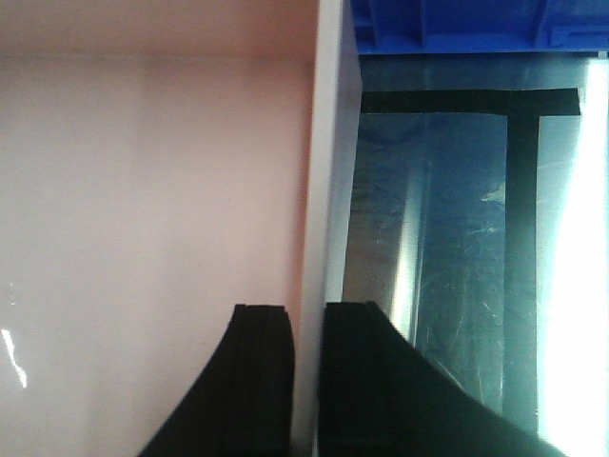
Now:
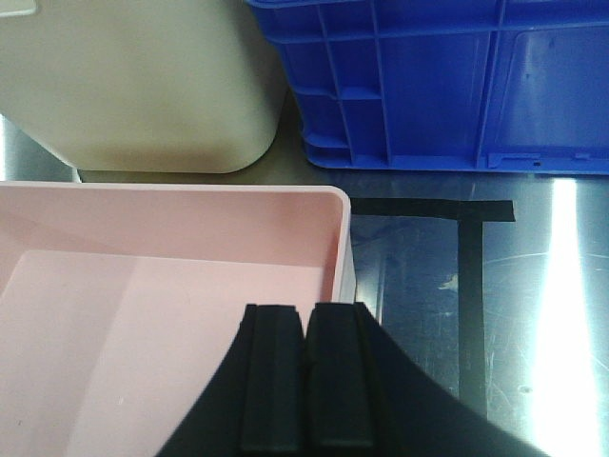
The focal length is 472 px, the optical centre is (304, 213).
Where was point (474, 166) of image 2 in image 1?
[532, 45]
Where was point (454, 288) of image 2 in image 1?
[501, 199]
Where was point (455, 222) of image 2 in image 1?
[504, 118]
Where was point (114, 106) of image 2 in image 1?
out of view
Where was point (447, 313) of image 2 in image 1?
[491, 229]
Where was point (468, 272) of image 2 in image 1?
[519, 179]
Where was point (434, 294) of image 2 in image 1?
[476, 207]
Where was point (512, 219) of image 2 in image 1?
[577, 112]
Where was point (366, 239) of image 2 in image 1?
[393, 142]
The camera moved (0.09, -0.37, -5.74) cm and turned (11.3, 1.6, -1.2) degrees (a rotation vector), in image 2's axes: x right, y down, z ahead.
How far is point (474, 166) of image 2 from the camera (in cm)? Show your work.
In image 1: (532, 45)
Lens distortion: small
Without the rotation = (532, 45) rotated by (-11.3, -1.6, 1.2) degrees = (508, 150)
Disparity in x = 508 - 474 = 34 px
Pixels from centre = 508 - 304 = 204 px
Depth = (focal length × move right - pixels from centre × move ahead) / disparity = (472 × 0.09 - 204 × (-5.74)) / 34 = (42.48 - (-1170.96)) / 34 = 1213.44 / 34 = 35.7 cm
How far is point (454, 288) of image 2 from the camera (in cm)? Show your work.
In image 1: (501, 199)
Lens distortion: small
Without the rotation = (501, 199) rotated by (-11.3, -1.6, 1.2) degrees = (488, 297)
Disparity in x = 488 - 454 = 34 px
Pixels from centre = 488 - 304 = 184 px
Depth = (focal length × move right - pixels from centre × move ahead) / disparity = (472 × 0.09 - 184 × (-5.74)) / 34 = (42.48 - (-1056.16)) / 34 = 1098.64 / 34 = 32.3 cm
